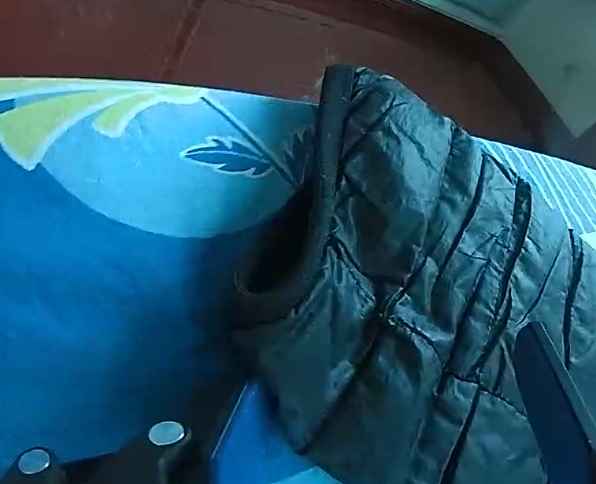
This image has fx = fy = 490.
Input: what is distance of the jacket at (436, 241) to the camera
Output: 6.0 in
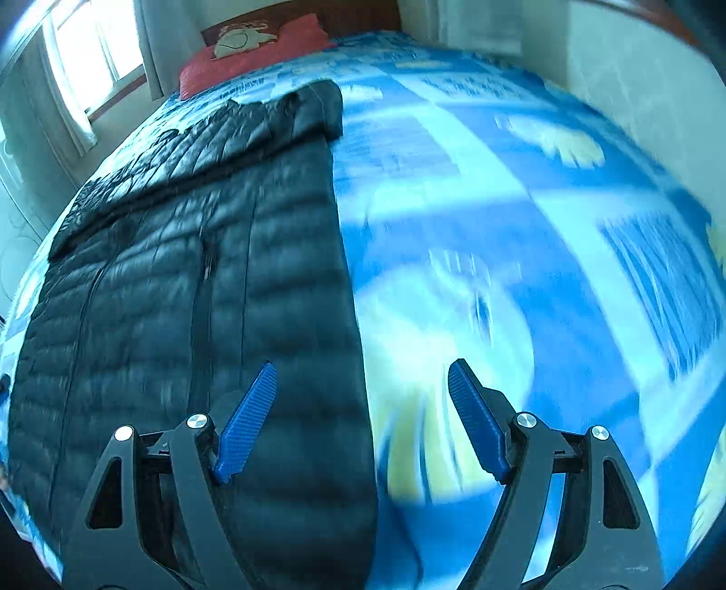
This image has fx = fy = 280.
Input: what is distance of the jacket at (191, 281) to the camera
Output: 6.6 in
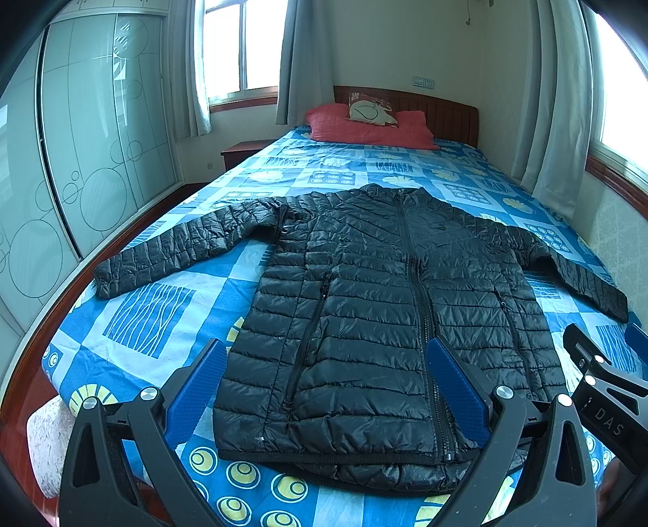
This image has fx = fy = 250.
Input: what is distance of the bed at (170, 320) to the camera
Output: 13.2 in
